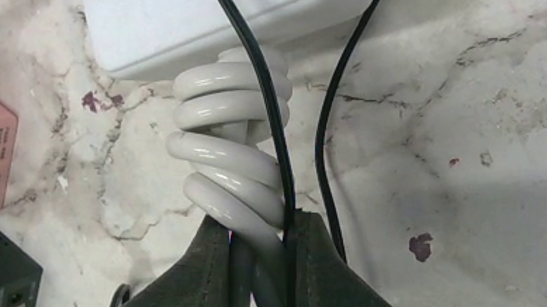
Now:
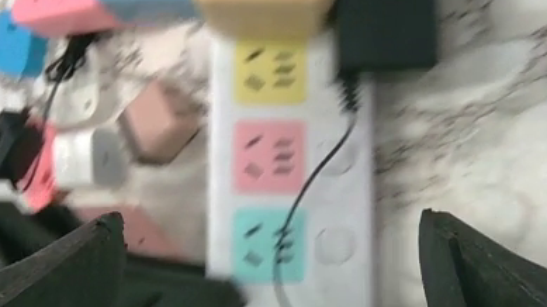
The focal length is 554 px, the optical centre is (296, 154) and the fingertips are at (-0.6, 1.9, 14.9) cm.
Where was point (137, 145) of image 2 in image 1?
out of view
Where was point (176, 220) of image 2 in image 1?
[8, 69]
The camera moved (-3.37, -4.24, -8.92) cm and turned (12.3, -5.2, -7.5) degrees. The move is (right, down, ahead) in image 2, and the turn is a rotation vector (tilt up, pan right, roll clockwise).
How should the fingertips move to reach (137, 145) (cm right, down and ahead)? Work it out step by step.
In image 1: out of view, so can't triangulate
Estimated depth ≈ 35.7 cm
Right of the camera = (x - centre x) * depth / focal length = (137 - 296) * 35.7 / 554 = -10.2 cm
Down from the camera = (y - centre y) * depth / focal length = (145 - 154) * 35.7 / 554 = -0.6 cm
Offset = (right, down, depth) - fingertips = (-10.2, -0.6, 35.7) - (-0.6, 1.9, 14.9) = (-9.6, -2.5, 20.8) cm
Between the fingers? no
